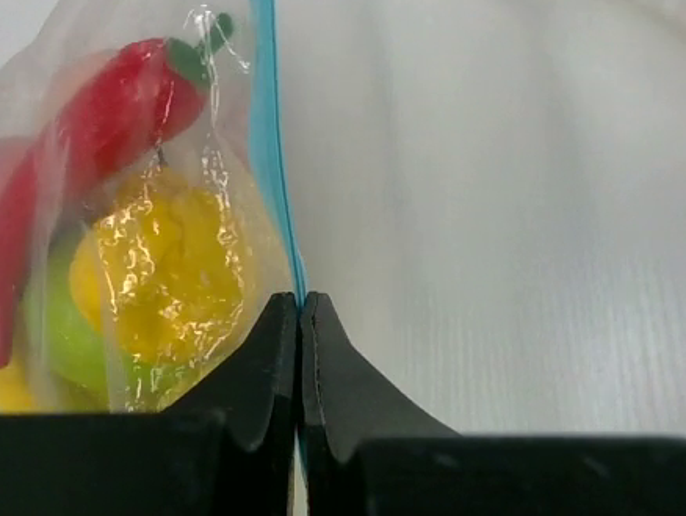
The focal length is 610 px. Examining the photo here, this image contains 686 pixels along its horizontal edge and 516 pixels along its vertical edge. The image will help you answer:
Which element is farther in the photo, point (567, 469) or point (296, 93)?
point (296, 93)

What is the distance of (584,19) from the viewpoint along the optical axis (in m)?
0.30

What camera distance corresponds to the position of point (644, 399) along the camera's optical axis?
11.25 inches

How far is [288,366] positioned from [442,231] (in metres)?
0.21

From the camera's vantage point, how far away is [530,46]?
0.30 meters

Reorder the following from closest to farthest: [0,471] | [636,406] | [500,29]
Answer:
[0,471], [636,406], [500,29]

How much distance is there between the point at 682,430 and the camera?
283 mm

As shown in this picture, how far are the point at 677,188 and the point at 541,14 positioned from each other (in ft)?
0.34

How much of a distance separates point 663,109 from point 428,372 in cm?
16.5

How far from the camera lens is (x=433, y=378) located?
299 millimetres

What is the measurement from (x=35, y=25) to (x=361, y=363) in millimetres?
343

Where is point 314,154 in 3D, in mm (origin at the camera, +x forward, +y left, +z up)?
(315, 15, 54)

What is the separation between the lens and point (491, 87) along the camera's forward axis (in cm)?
30.5

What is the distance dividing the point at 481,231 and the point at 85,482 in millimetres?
282

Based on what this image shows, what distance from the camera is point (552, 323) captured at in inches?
11.55

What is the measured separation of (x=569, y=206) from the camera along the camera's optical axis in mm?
296

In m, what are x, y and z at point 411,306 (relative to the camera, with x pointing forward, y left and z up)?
(0.303, -0.033, -0.023)

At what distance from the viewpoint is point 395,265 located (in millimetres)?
305

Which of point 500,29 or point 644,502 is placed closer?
point 644,502

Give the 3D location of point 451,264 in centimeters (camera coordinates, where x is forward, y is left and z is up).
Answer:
(30.2, -5.2, -0.3)

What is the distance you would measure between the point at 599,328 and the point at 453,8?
17.1cm

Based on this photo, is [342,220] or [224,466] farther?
[342,220]

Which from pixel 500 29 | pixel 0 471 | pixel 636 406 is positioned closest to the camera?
pixel 0 471
